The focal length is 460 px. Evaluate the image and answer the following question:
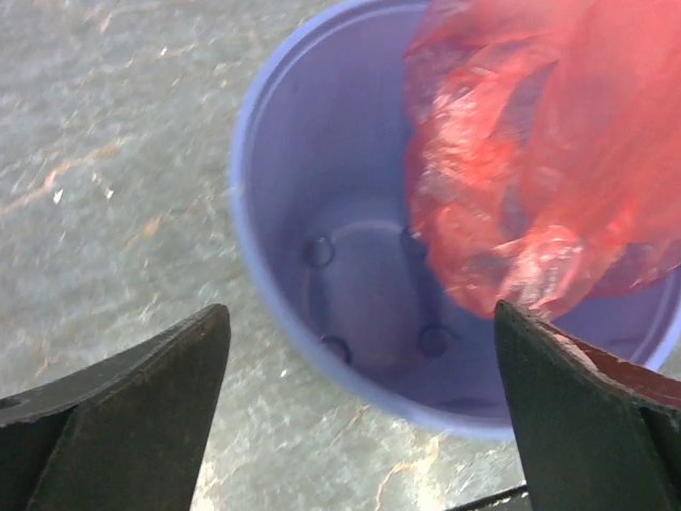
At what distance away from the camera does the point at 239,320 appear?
459 mm

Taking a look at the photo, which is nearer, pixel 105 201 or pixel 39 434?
pixel 39 434

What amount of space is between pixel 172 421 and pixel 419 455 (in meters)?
0.385

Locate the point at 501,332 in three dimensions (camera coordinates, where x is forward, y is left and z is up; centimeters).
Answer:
(13.7, -4.9, -2.3)

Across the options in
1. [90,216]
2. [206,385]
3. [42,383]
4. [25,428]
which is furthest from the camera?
[90,216]

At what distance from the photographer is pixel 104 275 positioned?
45.6cm

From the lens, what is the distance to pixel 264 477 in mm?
418

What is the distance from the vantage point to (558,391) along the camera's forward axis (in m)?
0.096

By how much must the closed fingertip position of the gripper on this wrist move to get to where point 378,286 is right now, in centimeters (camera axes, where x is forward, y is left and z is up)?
(31.3, -3.2, -1.2)

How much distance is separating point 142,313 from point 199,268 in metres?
0.067

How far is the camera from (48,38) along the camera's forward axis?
0.527 meters

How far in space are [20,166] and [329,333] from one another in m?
0.354

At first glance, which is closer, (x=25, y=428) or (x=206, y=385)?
(x=25, y=428)

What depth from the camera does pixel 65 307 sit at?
44.3 centimetres

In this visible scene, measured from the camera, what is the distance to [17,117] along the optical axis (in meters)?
0.494

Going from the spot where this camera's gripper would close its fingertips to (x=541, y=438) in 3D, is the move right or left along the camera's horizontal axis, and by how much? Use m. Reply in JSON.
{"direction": "right", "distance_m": 0.041}

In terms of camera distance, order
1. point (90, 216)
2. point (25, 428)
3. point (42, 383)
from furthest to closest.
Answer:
point (90, 216), point (42, 383), point (25, 428)

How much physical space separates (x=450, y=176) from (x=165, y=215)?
35.8 cm

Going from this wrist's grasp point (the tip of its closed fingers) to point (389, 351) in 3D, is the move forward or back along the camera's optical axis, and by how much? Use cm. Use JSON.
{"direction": "forward", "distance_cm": 29.8}

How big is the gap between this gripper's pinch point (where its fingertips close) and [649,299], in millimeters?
175

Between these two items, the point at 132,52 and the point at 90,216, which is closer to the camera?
the point at 90,216

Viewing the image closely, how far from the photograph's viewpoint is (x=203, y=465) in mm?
415

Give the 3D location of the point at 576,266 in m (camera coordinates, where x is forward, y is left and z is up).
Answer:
(0.181, -0.095, -0.005)

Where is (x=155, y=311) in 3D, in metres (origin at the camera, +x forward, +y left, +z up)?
(0.451, 0.177, -0.054)

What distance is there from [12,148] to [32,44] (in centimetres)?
13.0

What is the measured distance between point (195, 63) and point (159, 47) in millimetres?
45

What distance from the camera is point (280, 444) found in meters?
0.428
